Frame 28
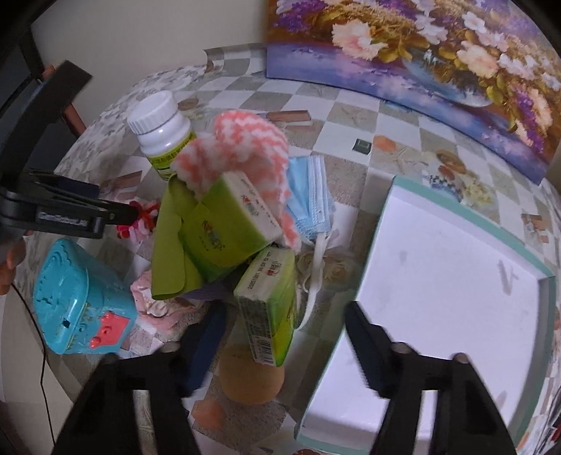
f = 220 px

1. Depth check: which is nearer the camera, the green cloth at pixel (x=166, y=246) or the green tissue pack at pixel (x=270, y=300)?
In the depth comparison of the green cloth at pixel (x=166, y=246) and the green tissue pack at pixel (x=270, y=300), the closer one is the green tissue pack.
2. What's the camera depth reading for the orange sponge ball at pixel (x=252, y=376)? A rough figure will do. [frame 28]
The orange sponge ball at pixel (x=252, y=376) is at a depth of 0.13 meters.
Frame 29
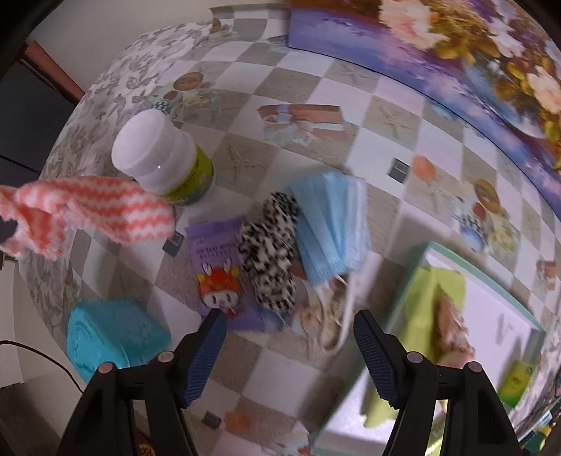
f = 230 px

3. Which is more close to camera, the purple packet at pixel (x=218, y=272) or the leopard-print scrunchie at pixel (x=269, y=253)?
Of the leopard-print scrunchie at pixel (x=269, y=253) and the purple packet at pixel (x=218, y=272), the one nearer the lens is the leopard-print scrunchie.
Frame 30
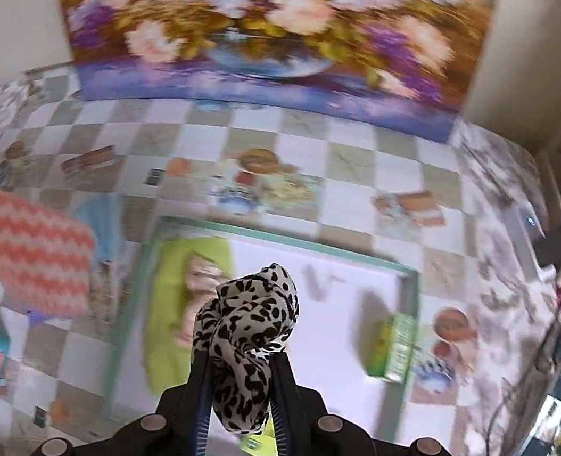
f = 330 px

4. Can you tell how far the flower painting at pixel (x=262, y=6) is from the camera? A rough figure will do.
Seen from the camera, the flower painting at pixel (x=262, y=6) lies at a depth of 0.35 meters.
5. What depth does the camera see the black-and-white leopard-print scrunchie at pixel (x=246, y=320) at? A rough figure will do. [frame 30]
Measured from the camera, the black-and-white leopard-print scrunchie at pixel (x=246, y=320) is 0.11 meters away.
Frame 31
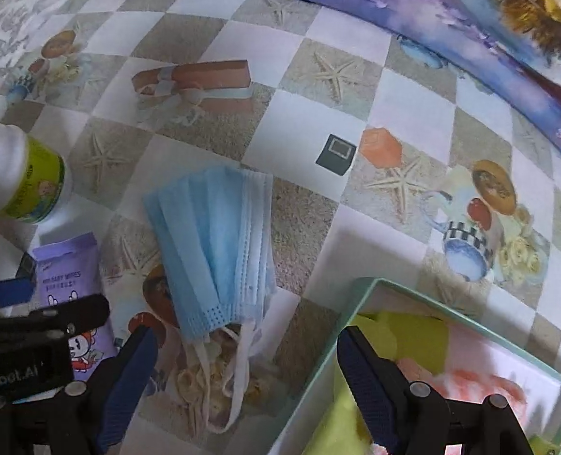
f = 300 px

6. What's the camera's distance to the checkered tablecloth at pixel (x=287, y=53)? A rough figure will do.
Along the camera's viewing axis, the checkered tablecloth at pixel (x=287, y=53) is 0.20 meters out.
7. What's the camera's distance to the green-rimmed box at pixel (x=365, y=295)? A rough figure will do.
The depth of the green-rimmed box at pixel (x=365, y=295) is 0.14 meters.
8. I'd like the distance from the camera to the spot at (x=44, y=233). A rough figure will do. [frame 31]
The spot at (x=44, y=233) sits 0.17 meters from the camera.
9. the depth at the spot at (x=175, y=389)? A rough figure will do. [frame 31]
The camera depth at the spot at (x=175, y=389) is 0.16 meters.
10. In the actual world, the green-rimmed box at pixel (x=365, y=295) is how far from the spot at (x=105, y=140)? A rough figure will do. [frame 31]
Between the green-rimmed box at pixel (x=365, y=295) and the spot at (x=105, y=140), the distance is 0.20 meters.
